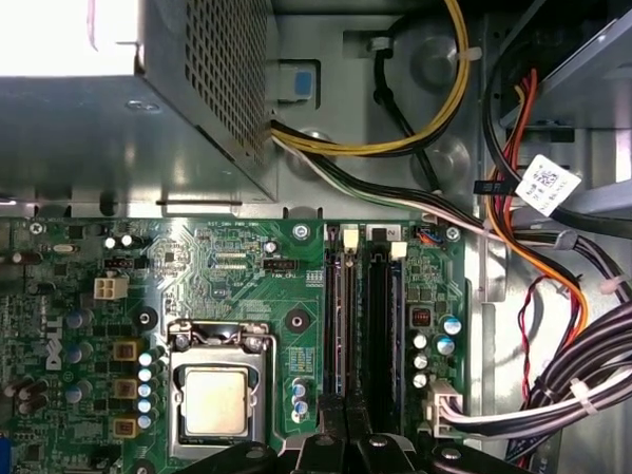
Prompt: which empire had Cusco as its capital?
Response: the Inca Empire

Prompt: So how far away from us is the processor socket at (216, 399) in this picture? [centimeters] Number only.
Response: 19.4

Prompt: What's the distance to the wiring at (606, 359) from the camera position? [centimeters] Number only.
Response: 13.5

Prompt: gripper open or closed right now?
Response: The gripper looks closed.

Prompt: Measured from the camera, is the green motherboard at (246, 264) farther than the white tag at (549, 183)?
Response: yes

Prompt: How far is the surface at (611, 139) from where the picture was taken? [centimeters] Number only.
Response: 20.5

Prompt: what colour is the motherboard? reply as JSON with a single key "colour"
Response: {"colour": "green"}

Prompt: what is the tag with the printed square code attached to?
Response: a black cable

